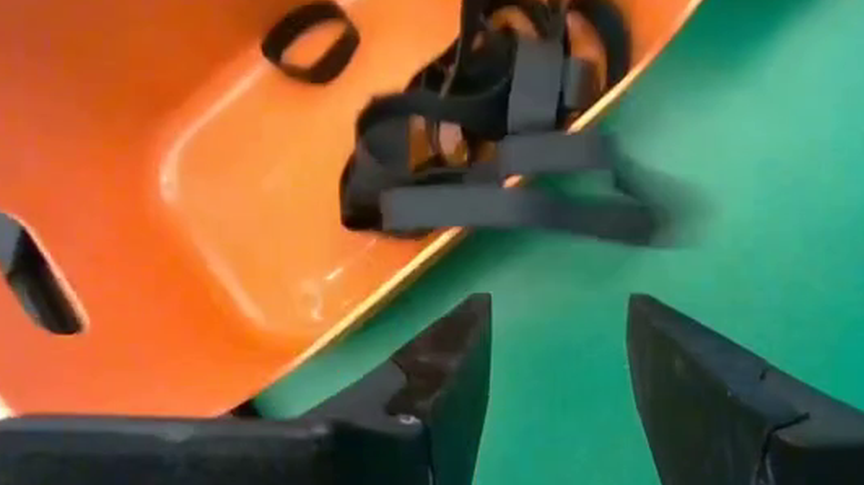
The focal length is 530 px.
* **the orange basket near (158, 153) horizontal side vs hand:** Left.
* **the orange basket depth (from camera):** 274 mm.
